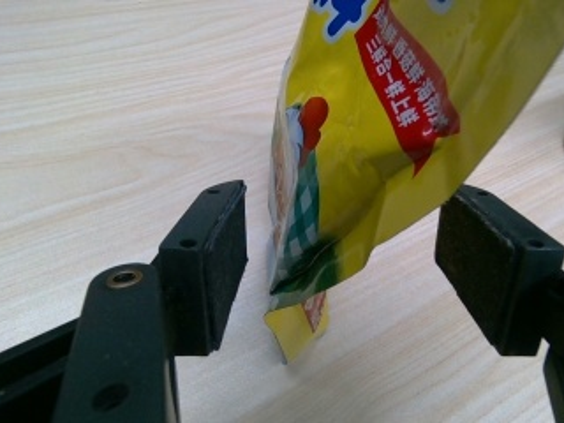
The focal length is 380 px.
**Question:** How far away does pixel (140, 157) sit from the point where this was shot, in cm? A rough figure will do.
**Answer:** 21 cm

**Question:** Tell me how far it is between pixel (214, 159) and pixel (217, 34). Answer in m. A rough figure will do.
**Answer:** 0.13 m

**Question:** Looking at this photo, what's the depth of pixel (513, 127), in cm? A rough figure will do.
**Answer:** 25 cm

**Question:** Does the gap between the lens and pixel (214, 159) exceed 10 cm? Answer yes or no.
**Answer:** yes

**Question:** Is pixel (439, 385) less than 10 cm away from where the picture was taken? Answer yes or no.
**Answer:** no

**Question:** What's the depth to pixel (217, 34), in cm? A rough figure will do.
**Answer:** 29 cm

